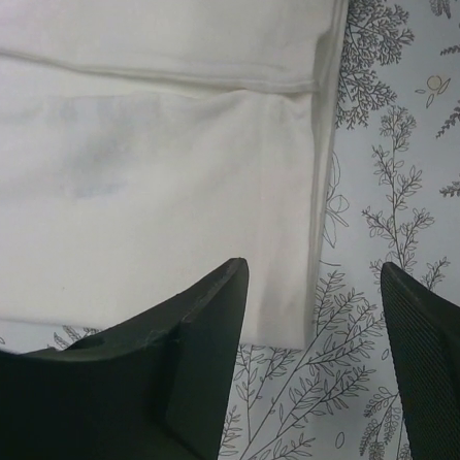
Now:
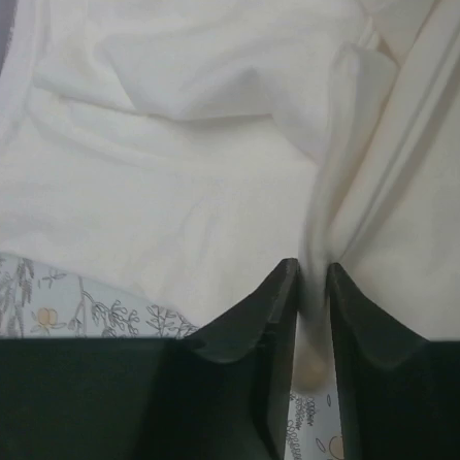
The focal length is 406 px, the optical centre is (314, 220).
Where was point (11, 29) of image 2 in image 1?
out of view
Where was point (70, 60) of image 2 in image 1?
out of view
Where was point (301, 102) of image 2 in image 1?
out of view
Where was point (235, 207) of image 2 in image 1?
out of view
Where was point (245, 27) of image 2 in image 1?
out of view
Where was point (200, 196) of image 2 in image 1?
out of view
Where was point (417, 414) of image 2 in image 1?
on the gripper
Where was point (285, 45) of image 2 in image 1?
out of view
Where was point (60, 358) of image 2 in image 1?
on the gripper
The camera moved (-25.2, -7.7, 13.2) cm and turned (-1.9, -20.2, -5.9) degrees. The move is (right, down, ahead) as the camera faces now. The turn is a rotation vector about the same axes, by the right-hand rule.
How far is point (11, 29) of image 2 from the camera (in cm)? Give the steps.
Same point in image 1: out of view, so can't triangulate
Estimated depth ≈ 28.1 cm
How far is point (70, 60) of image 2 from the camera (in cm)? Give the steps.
Same point in image 1: out of view, so can't triangulate
Estimated depth ≈ 23.7 cm
